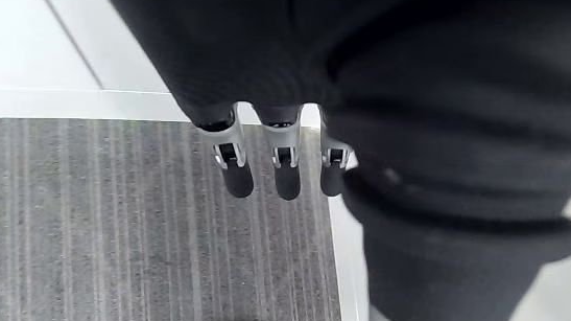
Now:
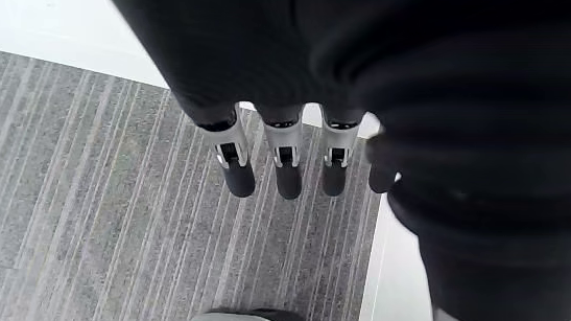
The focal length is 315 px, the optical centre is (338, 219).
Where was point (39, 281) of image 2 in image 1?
out of view
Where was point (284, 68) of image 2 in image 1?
on the gripper
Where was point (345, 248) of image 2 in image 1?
[307, 238]
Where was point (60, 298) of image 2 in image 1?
out of view
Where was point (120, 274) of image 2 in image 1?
out of view
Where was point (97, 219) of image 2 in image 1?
[31, 287]
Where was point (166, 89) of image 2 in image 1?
[63, 121]
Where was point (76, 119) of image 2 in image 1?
out of view
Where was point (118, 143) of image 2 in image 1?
[25, 197]
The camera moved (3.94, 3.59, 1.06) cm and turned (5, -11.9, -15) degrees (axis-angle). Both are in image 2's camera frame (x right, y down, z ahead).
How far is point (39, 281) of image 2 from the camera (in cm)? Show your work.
Match in image 1: out of view, so can't triangulate
Estimated depth ≈ 51.0 cm
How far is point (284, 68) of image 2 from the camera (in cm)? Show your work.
Match in image 1: it moves with the camera, so can't triangulate
Estimated depth ≈ 7.7 cm
